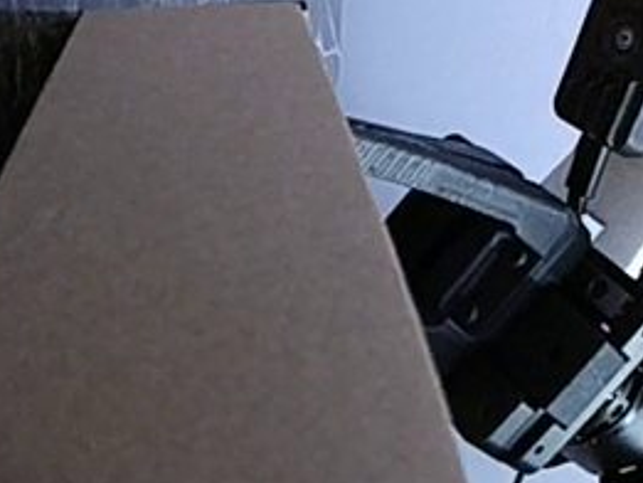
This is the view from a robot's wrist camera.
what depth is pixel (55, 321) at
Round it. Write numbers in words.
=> Nine centimetres
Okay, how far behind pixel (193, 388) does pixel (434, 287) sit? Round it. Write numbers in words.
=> Fifteen centimetres
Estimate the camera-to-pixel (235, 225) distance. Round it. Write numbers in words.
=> Eleven centimetres
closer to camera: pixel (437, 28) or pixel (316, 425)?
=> Pixel (316, 425)
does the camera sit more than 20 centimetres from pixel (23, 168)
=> No
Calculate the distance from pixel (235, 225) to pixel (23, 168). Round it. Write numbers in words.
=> Four centimetres
